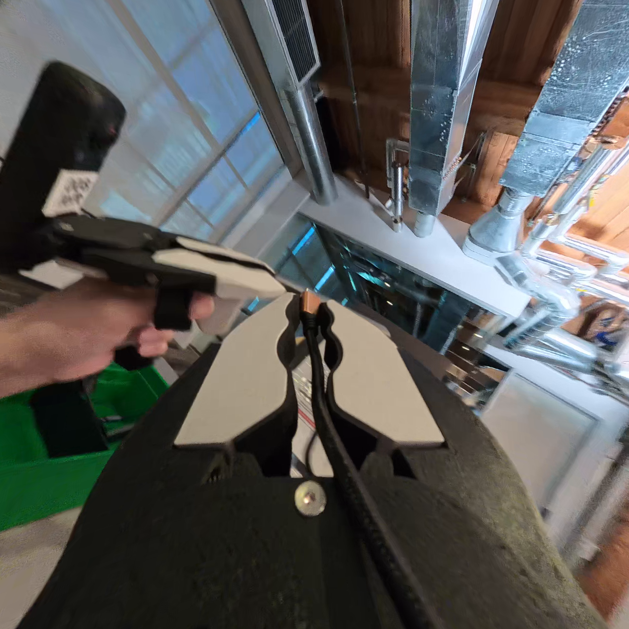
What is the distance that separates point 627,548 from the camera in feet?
6.006

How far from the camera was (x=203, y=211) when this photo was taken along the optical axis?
3156mm

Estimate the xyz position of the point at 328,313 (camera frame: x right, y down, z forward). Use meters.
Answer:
(0.006, -0.001, 0.115)

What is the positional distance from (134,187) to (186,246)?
9.976 feet

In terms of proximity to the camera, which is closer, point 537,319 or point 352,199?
point 537,319

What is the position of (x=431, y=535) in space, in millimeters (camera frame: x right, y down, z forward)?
(20, 38, 45)

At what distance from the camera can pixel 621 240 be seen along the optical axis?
236.8 centimetres

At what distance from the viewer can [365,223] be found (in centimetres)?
334.2

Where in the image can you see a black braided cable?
(320, 374)

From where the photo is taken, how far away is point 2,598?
8.95 inches

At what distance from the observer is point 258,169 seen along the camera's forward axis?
3408 mm

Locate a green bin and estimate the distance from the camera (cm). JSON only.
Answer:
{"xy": [41, 476], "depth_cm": 24.7}

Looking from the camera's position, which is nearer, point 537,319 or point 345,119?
point 537,319

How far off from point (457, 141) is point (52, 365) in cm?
255.9

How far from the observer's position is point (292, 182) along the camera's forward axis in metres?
3.762

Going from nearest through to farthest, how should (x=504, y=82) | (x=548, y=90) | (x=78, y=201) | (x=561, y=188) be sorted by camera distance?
(x=78, y=201), (x=548, y=90), (x=504, y=82), (x=561, y=188)

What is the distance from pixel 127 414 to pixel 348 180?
12.630ft

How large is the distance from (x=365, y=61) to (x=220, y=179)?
1.872 meters

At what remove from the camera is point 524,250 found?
229.2cm
